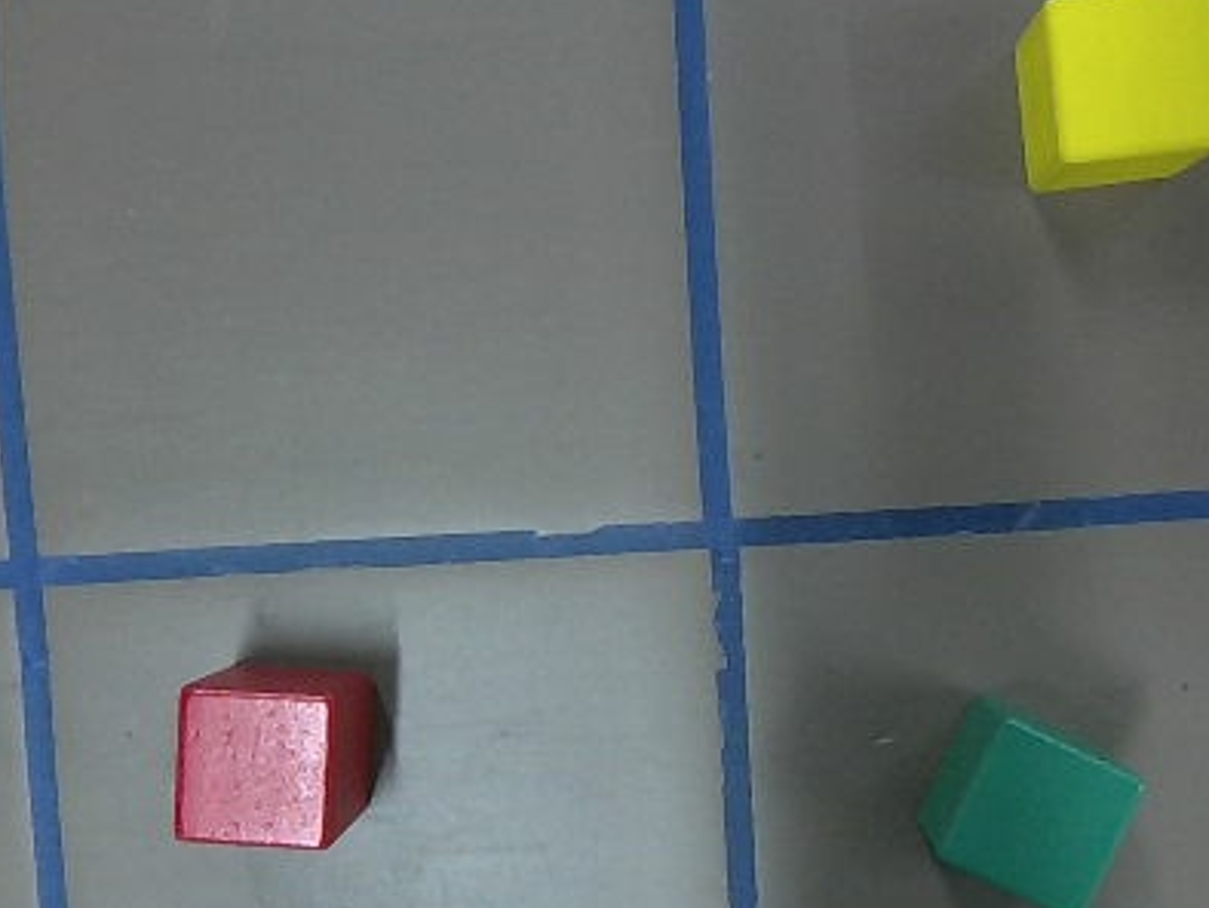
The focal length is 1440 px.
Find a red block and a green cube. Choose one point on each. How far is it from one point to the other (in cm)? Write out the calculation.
Red block: at (280, 753), depth ≈ 45.1 cm
Green cube: at (1029, 811), depth ≈ 44.2 cm
Gap across the image ≈ 23.4 cm
Depth gap = 45.1 − 44.2 = 0.9 cm
Straight-line distance = √(gap across the image² + depth gap²) = √(23.4² + 0.9²) = 23.4 cm
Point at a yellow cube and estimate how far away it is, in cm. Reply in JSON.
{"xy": [1118, 62], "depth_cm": 42.6}
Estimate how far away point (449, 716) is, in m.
0.495
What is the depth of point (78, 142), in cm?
47.2
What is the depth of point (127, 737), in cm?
49.8
